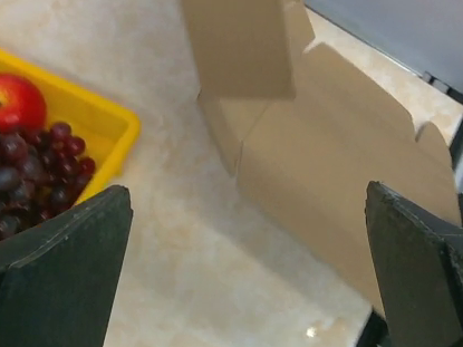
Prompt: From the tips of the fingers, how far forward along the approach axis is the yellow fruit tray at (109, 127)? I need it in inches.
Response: 8.7

